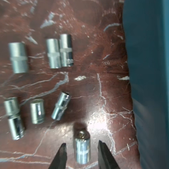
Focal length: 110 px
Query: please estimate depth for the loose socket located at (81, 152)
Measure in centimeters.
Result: The range from the camera to the loose socket located at (81, 152) is 12 cm.
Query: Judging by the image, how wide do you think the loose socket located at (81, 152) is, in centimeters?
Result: The loose socket located at (81, 152) is approximately 2 cm in width.
